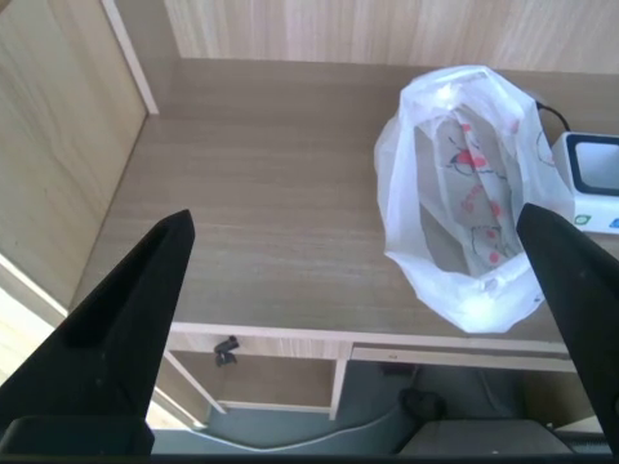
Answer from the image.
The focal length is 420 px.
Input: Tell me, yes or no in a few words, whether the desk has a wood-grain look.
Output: Yes, it does.
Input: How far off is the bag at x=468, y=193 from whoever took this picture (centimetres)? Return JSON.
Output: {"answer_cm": 53.9}
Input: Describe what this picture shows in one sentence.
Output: Two black gripper fingers are above a wooden desk that has an open white plastic bag and a white device with a dark-framed panel on it.
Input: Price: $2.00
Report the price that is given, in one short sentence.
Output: The price is $2.00.
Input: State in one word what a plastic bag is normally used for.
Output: Carrying
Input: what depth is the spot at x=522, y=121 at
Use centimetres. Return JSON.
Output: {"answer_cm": 52.7}
